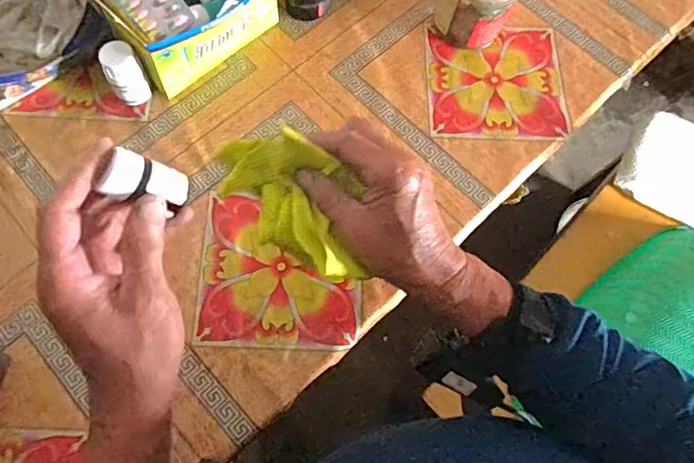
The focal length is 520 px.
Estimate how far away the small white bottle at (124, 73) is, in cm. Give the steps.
Edge pixels: (108, 42), (142, 105)
Physical span ≈ 7.6 cm
Apparent span = √((142 - 108)² + (105 - 42)²) = 72 px
Depth = focal length × physical span / apparent span = 520 × 7.6 / 72 = 54.9 cm
